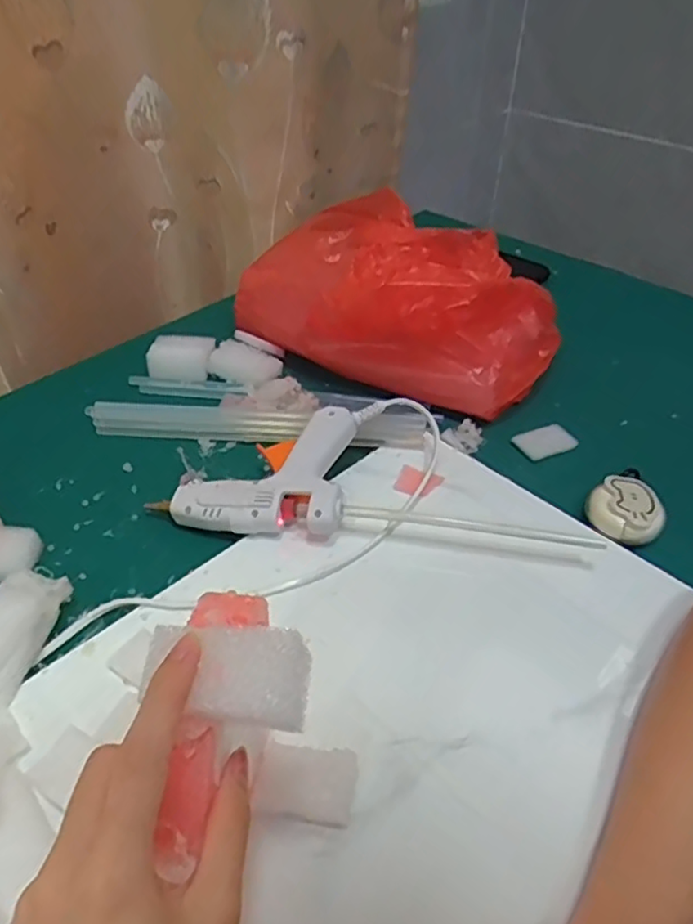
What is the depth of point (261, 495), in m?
0.446
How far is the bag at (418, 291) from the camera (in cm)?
57.4
